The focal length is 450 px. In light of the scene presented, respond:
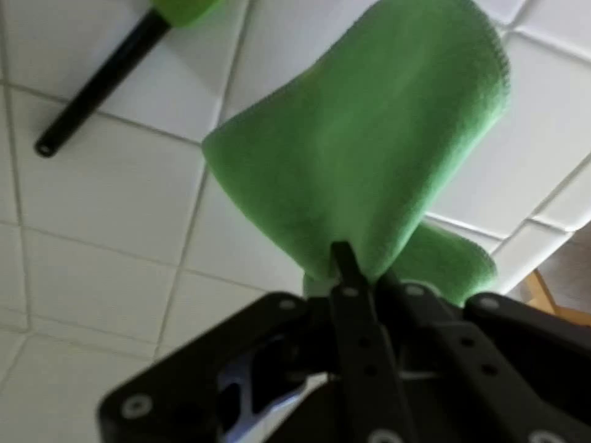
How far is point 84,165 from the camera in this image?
10.39 inches

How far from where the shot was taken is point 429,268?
0.18m

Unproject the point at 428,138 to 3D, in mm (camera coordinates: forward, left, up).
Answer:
(136, -39, 25)

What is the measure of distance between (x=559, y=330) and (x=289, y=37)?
0.533ft

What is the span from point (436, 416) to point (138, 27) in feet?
0.64

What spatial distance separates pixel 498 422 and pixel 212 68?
19.6cm

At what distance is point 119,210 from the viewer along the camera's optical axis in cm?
28.7

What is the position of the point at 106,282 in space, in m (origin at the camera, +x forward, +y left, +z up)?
(0.338, 0.144, -0.046)

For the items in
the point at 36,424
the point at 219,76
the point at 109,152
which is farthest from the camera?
the point at 36,424

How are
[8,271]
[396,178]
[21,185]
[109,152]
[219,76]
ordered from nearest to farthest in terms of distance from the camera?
[396,178] → [219,76] → [109,152] → [21,185] → [8,271]

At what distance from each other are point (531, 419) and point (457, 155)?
8.3cm

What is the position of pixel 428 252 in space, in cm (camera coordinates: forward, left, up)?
(17.9, -5.2, -1.2)

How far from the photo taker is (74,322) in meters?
0.38

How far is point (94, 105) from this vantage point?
0.23m

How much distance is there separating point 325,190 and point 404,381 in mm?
76

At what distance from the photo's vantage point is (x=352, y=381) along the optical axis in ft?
0.28

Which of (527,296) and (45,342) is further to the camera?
(527,296)

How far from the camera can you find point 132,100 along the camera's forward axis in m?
0.23

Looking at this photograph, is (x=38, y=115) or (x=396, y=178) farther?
(x=38, y=115)

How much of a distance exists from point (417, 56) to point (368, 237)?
2.22 inches

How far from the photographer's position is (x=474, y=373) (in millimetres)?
89

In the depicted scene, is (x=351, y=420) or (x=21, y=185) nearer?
(x=351, y=420)

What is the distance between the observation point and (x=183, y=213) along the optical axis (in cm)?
28.7
